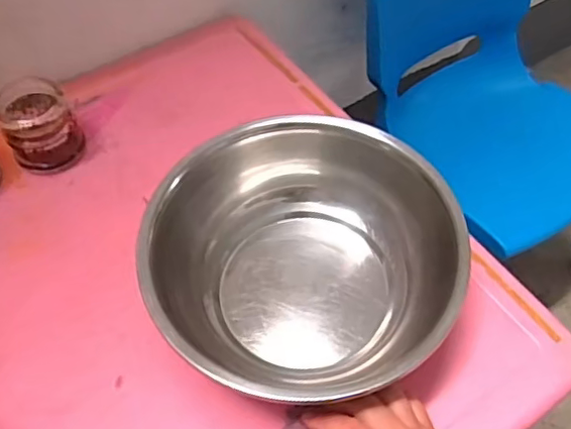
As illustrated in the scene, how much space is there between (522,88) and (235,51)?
0.484 m

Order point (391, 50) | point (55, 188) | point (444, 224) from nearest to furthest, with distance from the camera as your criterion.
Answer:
point (444, 224)
point (55, 188)
point (391, 50)

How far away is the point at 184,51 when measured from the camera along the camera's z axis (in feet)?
2.432

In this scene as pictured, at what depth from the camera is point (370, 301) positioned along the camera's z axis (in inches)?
21.14

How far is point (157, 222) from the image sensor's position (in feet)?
1.575

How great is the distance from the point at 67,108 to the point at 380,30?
0.404 m

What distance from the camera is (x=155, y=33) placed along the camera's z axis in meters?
0.738

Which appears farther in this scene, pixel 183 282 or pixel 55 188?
pixel 55 188

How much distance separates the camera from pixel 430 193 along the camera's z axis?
498 millimetres

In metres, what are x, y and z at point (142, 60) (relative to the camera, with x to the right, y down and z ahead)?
(-0.170, -0.184, 0.737)

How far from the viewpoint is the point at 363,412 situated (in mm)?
439

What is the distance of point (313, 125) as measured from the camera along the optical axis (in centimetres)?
52.3

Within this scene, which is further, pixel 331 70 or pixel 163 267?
pixel 331 70

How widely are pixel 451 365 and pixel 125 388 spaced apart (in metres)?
0.277

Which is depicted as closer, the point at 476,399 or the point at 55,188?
the point at 476,399

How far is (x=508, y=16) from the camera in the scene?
907 mm

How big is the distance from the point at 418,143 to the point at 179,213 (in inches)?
21.24

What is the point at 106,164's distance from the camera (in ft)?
2.089

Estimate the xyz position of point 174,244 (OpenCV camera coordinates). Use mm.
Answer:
(-90, 25, 494)

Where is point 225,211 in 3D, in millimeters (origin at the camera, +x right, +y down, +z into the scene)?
(-50, -2, 514)

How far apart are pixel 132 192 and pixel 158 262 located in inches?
6.10

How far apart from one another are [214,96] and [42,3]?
0.643 feet

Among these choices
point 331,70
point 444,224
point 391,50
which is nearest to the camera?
point 444,224
